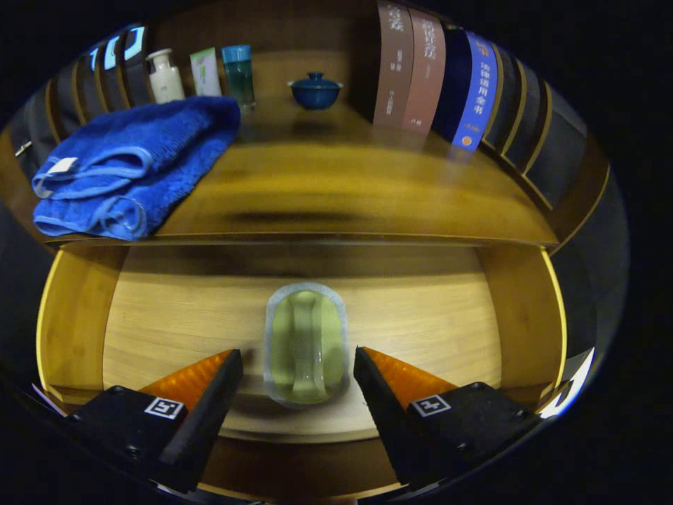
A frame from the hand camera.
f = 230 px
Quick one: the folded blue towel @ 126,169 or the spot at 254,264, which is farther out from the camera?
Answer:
The spot at 254,264
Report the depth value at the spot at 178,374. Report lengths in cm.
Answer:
8.2 centimeters
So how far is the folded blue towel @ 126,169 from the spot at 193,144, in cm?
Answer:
5.6 centimeters
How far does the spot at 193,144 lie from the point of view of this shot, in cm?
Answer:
12.7 centimeters
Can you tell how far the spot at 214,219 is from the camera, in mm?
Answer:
124 millimeters
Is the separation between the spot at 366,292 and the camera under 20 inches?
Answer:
Yes
